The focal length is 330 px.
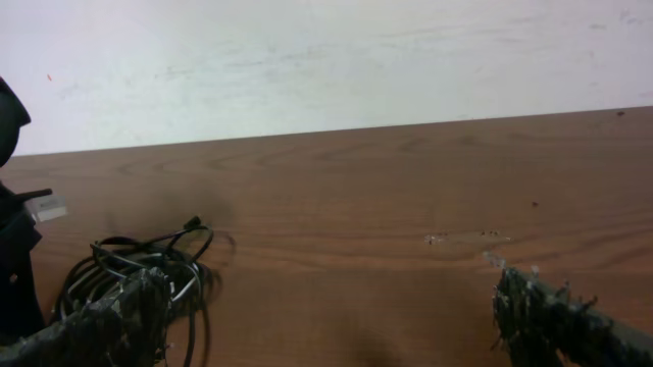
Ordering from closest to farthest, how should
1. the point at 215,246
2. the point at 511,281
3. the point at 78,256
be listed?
the point at 511,281 → the point at 215,246 → the point at 78,256

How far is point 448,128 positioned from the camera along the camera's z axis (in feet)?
1.785

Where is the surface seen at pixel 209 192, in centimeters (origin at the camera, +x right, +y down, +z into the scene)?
(-16.9, 1.5, 49.0)

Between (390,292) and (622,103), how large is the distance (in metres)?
0.497

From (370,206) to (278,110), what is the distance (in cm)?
28.9

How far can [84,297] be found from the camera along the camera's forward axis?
0.324m

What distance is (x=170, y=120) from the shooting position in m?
0.646

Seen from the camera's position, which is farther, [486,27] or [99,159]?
[99,159]

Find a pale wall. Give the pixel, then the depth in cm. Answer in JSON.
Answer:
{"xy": [305, 51], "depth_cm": 53.8}

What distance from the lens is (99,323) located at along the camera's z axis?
73 mm

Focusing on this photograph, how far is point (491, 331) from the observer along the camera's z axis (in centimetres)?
24.6

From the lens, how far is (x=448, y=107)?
1.781 feet

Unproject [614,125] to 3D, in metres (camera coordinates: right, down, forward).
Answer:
(0.419, -0.081, 0.471)

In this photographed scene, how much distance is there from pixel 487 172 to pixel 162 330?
1.367ft

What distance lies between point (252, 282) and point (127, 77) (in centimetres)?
51.2

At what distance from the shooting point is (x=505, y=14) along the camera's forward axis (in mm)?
463

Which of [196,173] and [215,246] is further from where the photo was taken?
[196,173]

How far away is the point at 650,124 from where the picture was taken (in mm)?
456
